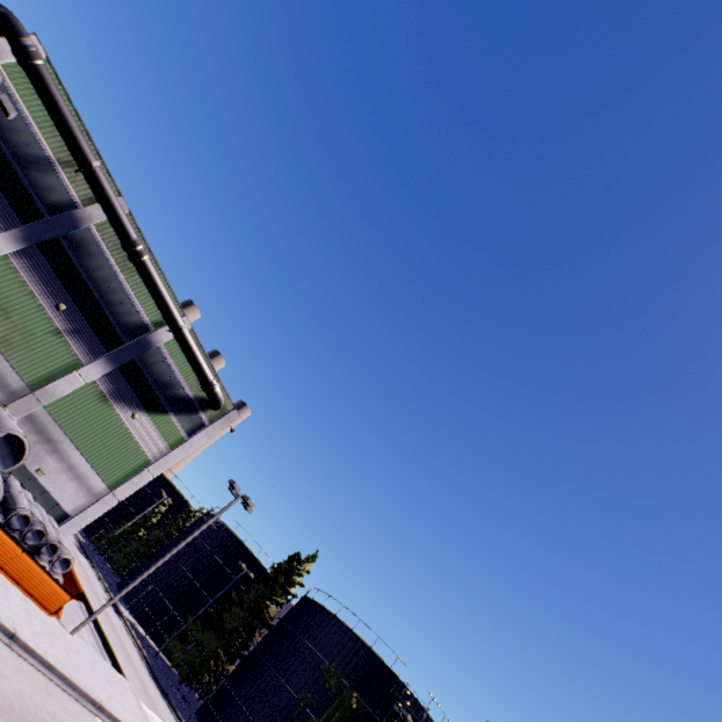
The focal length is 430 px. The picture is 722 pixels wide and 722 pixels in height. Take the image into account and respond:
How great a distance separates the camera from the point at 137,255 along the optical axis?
88.4 ft

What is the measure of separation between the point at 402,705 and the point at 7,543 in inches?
1159

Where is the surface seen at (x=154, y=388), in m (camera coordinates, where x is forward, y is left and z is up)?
(30.05, 14.22, -2.07)

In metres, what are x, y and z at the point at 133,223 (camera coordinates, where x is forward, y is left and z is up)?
(28.24, 14.28, 8.48)

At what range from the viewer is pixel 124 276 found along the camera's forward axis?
28150 millimetres

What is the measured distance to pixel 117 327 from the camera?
2817cm

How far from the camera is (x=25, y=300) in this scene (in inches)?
980

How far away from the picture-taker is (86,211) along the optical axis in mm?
26296

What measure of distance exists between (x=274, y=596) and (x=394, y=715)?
52.6 ft

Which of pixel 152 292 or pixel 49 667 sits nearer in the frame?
pixel 49 667

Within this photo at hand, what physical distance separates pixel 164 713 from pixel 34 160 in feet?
109

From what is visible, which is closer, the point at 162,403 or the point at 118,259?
the point at 118,259

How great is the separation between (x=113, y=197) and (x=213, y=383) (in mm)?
12667

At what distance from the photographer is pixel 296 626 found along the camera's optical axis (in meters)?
36.8

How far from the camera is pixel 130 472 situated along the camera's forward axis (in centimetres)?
2958

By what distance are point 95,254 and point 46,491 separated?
14793mm

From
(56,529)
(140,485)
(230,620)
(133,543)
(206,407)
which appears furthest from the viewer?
(133,543)

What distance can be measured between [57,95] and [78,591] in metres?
25.8

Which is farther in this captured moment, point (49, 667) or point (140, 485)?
point (140, 485)

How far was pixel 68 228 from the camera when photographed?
25.8 metres

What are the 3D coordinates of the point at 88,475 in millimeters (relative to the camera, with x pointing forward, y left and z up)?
(27855, 17523, -7513)

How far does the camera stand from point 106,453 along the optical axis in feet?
93.3

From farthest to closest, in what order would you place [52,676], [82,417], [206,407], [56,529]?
[206,407] > [82,417] > [56,529] > [52,676]
